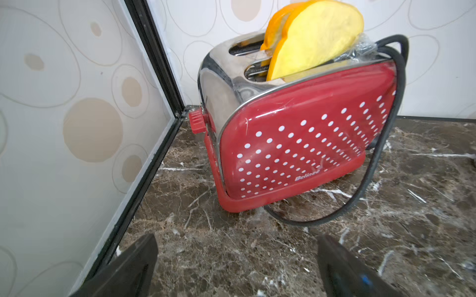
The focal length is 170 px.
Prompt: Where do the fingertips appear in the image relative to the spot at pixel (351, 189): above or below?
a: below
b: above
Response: a

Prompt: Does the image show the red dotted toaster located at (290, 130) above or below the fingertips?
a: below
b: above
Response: b

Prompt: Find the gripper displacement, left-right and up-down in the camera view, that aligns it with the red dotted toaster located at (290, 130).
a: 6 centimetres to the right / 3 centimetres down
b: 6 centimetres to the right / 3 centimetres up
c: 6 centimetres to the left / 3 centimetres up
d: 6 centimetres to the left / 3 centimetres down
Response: b

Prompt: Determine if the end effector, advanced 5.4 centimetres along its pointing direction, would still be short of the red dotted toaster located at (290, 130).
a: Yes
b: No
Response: a

